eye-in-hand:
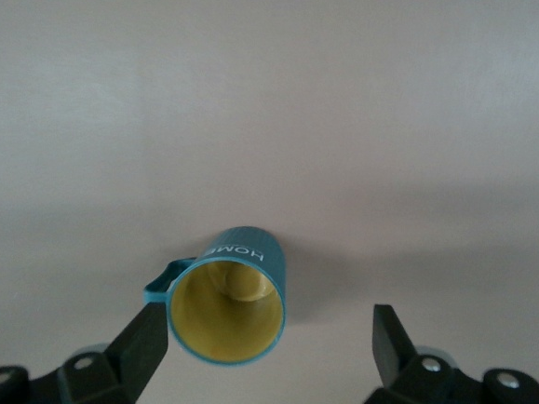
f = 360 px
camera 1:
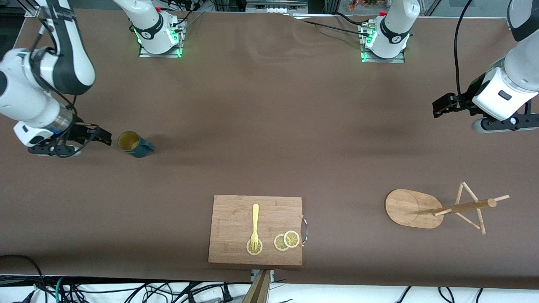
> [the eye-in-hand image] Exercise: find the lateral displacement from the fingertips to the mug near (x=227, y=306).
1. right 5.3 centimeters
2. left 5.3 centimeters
2
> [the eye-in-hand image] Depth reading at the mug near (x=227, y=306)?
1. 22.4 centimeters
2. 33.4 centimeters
2
